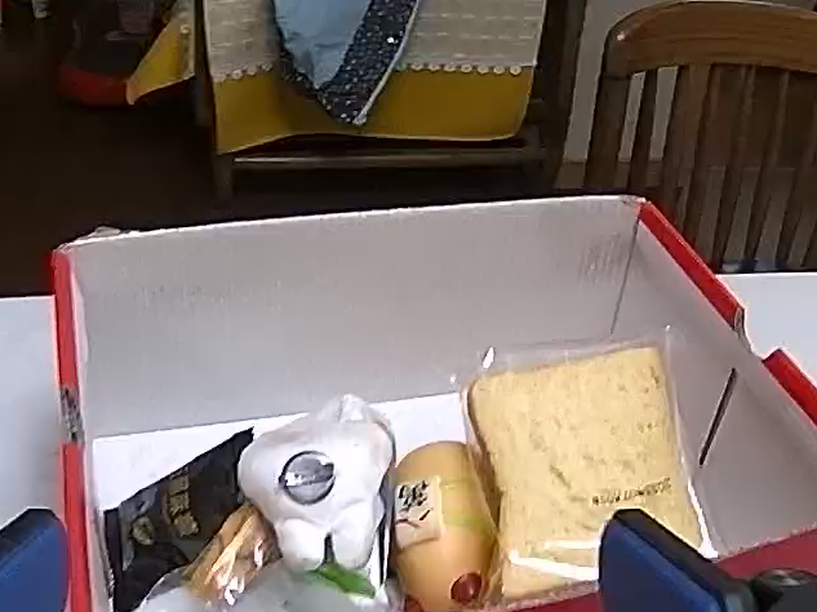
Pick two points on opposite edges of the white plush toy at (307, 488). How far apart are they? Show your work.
Actual size ≈ 5.0 cm
Opposite edges: (240, 483), (382, 494)
Size in the image = √((382 - 240)² + (494 - 483)²) = 142 px
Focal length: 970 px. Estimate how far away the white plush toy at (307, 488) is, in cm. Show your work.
Depth = focal length · actual size / size in the image = 970 · 5.0 / 142 = 34.2 cm
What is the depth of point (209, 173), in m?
2.191
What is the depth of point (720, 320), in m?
0.398
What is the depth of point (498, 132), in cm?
206.1
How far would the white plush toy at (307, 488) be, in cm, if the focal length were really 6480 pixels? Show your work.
Depth = focal length · actual size / size in the image = 6480 · 5.0 / 142 = 228.2 cm
